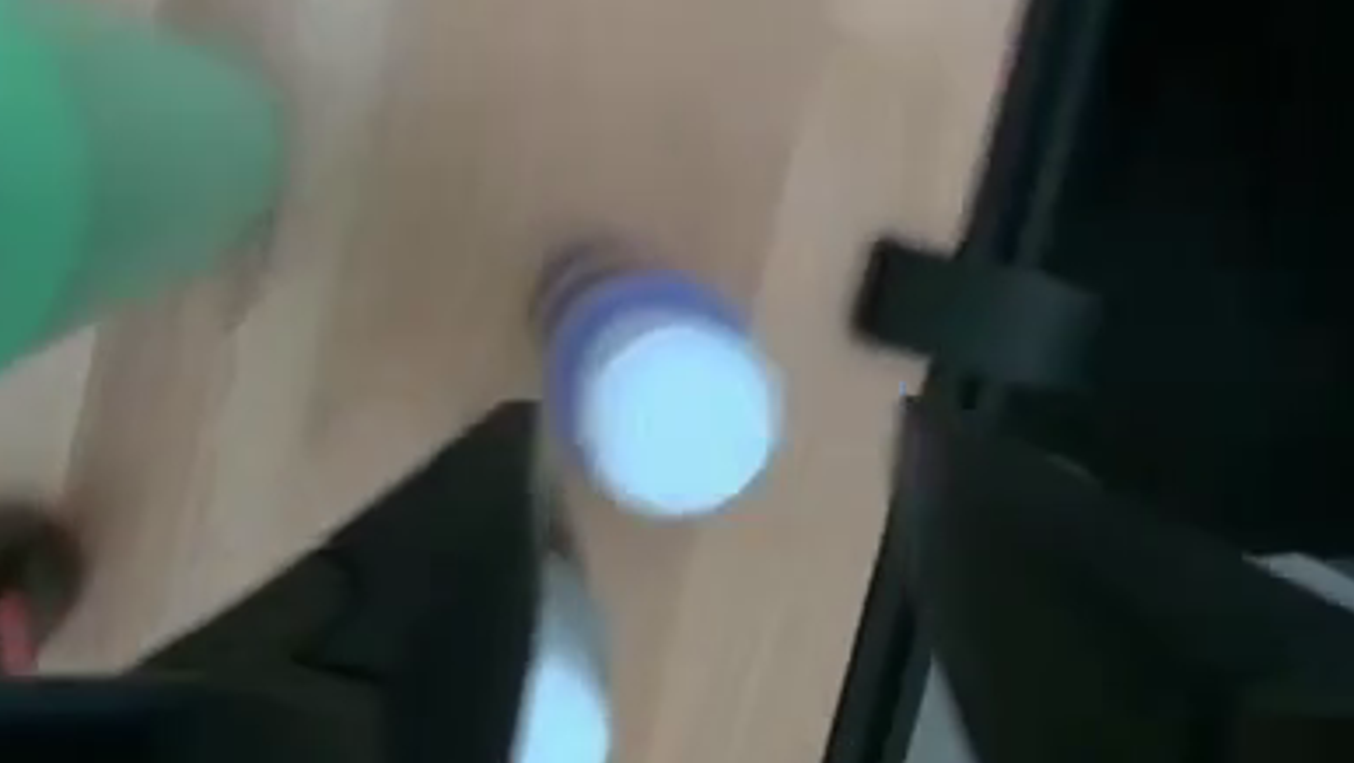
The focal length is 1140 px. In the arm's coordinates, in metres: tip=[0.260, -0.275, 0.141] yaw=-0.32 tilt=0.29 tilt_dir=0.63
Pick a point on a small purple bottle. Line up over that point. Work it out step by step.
Small purple bottle: pixel (663, 386)
Spot straight below the gripper: (624, 341)
Offset right in the picture ≈ 0.005 m
Offset up in the picture ≈ -0.006 m
Picture right, in the arm's axes = (cos(yaw), sin(yaw)) = (cos(-0.32), sin(-0.32)) = (0.949, -0.315)
Picture up, in the arm's axes = (-sin(yaw), cos(yaw)) = (0.315, 0.949)
Move = offset right × picture right + offset up × picture up = 0.005 × (0.949, -0.315) + (-0.006) × (0.315, 0.949) = (0.003, -0.007) m
Target = tip + move = (0.260, -0.275) + (0.003, -0.007) = (0.263, -0.282) m
Distance to move = √(0.003² + (-0.007)²) = 0.008 m
Lined up before the move (within 0.02 m)? 0.008 < 0.02, so yes
